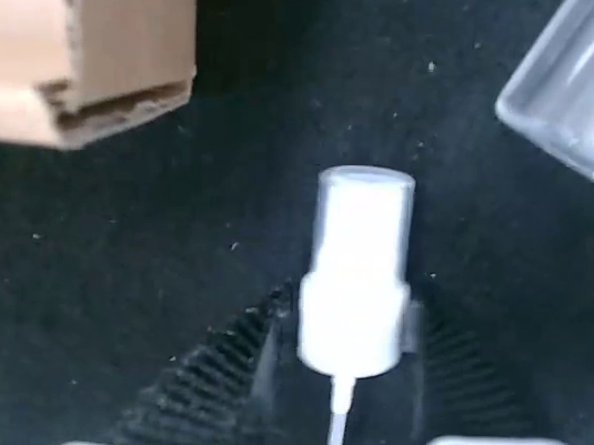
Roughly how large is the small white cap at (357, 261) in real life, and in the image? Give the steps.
Real span ~ 4.8 cm
Edges: (345, 376), (368, 167)
Span in the image = sqrt((368 - 345)**2 + (376 - 167)**2) = 210 px
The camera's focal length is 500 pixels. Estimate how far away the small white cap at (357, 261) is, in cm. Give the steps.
Depth = focal length * real span / span in the image = 500 * 4.8 / 210 = 11.4 cm
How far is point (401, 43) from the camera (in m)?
0.101
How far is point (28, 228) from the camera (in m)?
0.122
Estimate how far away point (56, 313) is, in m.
0.131
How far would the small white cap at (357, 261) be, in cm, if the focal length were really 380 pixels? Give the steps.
Depth = focal length * real span / span in the image = 380 * 4.8 / 210 = 8.7 cm
